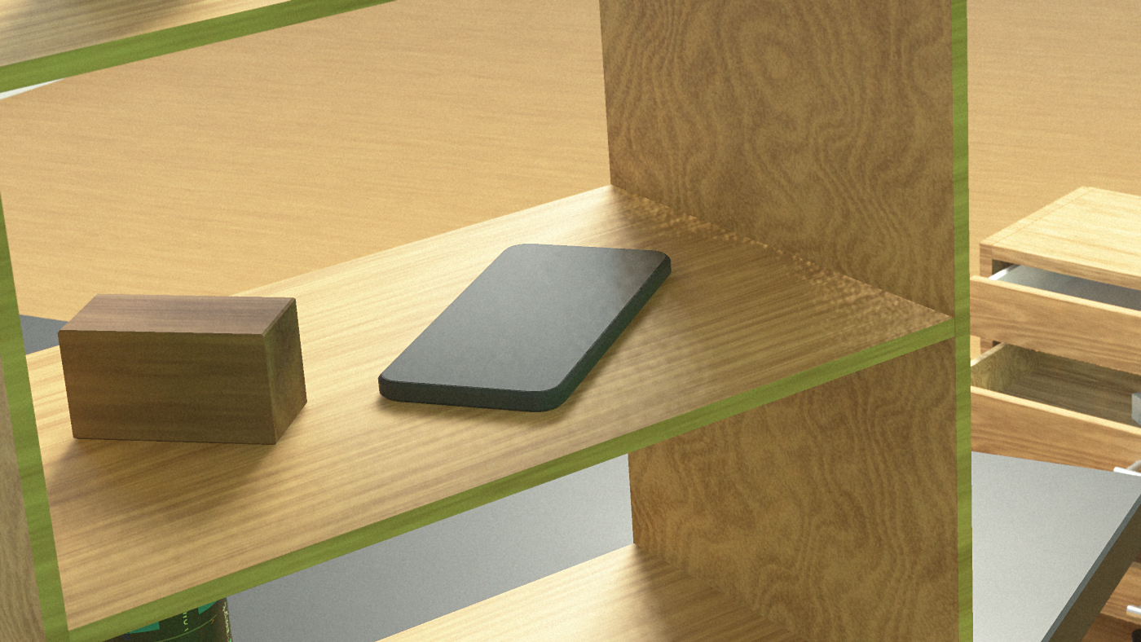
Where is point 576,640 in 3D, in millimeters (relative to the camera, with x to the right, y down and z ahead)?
(3, 144, 1169)

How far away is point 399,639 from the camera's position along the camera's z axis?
118.1 cm

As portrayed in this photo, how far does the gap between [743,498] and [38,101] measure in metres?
4.072

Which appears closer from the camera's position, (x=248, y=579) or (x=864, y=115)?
(x=248, y=579)

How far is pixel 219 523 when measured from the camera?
0.883 meters

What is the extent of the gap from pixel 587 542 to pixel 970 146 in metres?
3.241

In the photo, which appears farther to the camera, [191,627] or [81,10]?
[191,627]

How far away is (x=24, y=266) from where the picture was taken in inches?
164.34

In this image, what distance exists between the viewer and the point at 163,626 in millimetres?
1014

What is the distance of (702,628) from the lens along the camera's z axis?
46.15 inches

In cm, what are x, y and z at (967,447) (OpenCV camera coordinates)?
(15.8, 5.0, 103.5)

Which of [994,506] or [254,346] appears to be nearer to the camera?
[254,346]

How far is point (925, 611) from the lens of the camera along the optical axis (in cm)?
107.7

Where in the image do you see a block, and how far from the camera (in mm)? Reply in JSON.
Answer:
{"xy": [183, 368], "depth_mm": 936}

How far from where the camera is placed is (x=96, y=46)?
76.9 cm

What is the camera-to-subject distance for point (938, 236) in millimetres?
1006

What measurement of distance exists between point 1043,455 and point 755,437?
60.22 inches

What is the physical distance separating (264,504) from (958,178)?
0.970ft
